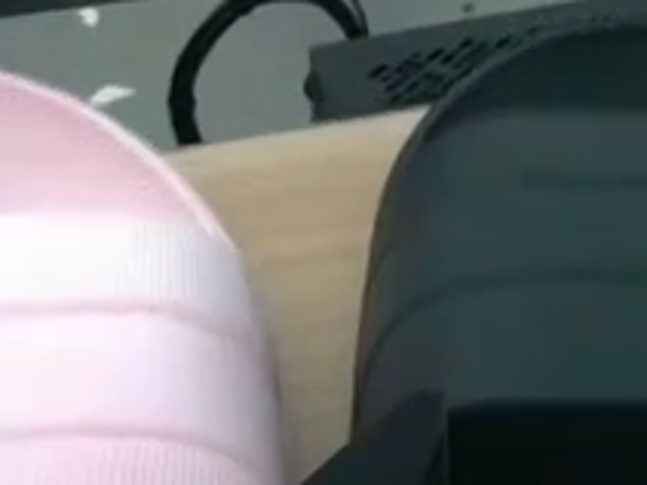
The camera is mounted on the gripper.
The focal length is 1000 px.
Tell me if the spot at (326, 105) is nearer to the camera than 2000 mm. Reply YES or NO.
YES
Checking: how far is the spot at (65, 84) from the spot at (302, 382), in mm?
1369 mm
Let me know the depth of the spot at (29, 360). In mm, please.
132 mm
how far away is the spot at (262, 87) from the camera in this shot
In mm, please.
1404 mm
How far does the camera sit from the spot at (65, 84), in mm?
1490 mm
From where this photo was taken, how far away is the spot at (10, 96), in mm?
196 mm
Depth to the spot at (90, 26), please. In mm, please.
1569 mm
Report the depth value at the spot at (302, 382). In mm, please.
191 mm
